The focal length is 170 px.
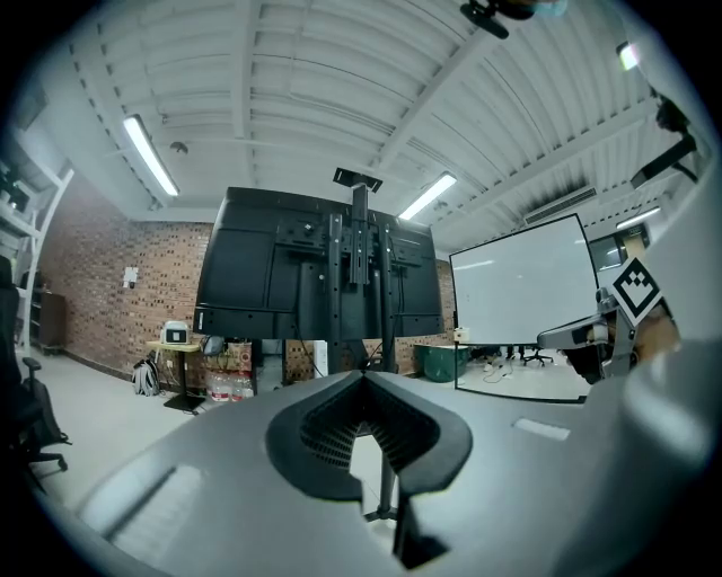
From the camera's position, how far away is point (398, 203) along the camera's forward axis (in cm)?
242.4

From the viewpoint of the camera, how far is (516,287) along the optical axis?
1060 millimetres

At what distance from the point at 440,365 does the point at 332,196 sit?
3.249m

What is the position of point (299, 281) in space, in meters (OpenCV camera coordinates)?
(-0.233, -0.025, 0.650)

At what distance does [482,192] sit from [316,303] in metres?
2.965

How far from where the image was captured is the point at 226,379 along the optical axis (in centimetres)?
149.0

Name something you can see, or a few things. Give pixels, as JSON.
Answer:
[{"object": "brick wall", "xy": [125, 294]}]

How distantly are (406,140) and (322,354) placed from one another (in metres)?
2.535

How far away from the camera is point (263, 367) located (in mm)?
1686

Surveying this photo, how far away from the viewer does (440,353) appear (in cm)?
255.0

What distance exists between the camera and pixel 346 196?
8.042ft

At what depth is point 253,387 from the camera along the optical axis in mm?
1579

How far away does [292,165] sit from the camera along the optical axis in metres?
1.792

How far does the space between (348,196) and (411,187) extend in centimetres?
95.8

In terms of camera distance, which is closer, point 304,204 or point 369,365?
point 304,204

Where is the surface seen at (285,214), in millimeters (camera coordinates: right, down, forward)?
(-330, -332, 706)

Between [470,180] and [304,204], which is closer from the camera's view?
[304,204]

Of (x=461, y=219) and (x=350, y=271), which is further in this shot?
(x=461, y=219)
